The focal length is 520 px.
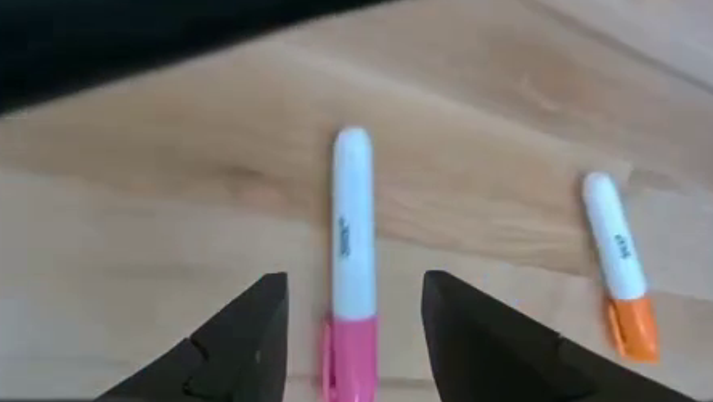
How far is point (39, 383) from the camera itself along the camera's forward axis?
0.120 meters

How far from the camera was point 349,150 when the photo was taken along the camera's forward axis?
0.137 metres

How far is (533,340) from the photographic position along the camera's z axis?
7.6 cm

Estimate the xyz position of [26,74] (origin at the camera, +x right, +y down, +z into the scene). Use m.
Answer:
(-0.070, -0.027, 0.105)

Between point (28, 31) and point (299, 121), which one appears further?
point (299, 121)

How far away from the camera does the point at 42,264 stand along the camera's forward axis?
0.375 ft

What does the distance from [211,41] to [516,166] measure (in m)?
0.102

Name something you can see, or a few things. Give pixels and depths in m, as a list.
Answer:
- pink-capped marker [347,282]: 0.144 m

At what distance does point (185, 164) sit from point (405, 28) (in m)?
0.068

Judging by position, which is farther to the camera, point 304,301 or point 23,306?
point 304,301

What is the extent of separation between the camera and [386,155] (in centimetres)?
14.8

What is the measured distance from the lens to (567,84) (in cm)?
17.1

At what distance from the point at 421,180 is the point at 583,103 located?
64mm

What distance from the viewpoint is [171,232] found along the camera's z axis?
0.126m

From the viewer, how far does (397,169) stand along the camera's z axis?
0.494 ft

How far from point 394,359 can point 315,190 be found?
2.51 inches

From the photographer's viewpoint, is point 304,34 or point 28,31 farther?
point 304,34

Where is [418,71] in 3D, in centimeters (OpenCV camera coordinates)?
(1.7, -3.6, 14.6)
